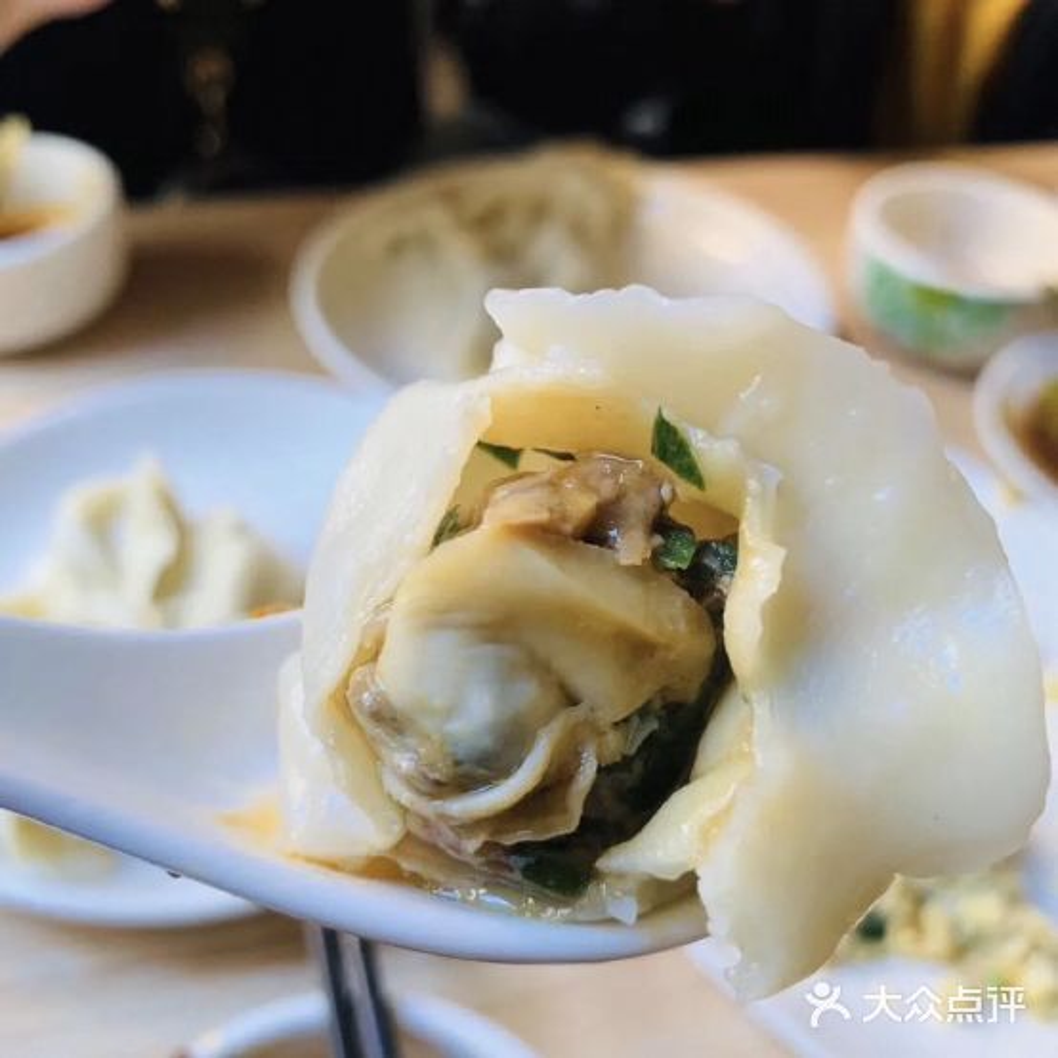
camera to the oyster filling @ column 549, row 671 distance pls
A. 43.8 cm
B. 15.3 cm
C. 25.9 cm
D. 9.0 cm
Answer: B
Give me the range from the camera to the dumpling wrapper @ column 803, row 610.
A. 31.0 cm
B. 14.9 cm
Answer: B
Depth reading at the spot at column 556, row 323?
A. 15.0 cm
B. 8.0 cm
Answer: A
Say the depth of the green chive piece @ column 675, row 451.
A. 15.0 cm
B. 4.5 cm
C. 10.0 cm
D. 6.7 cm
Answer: A
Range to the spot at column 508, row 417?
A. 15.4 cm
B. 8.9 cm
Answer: A
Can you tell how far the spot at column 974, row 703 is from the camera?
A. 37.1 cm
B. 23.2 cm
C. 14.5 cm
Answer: C
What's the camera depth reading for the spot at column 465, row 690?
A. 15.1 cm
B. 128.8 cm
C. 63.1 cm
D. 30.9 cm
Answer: A
